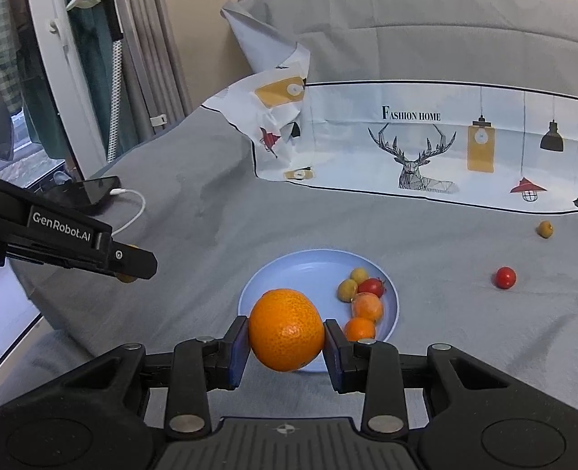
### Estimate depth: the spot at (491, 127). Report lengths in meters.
Somewhere near 0.579 m.

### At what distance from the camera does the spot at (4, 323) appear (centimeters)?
Depth: 97.8 cm.

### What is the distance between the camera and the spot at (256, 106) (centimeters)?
I'd say 67.8 cm.

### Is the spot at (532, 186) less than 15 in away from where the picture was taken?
No.

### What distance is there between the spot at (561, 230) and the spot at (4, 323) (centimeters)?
Roughly 175.9 cm.

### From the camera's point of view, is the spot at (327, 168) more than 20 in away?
Yes.

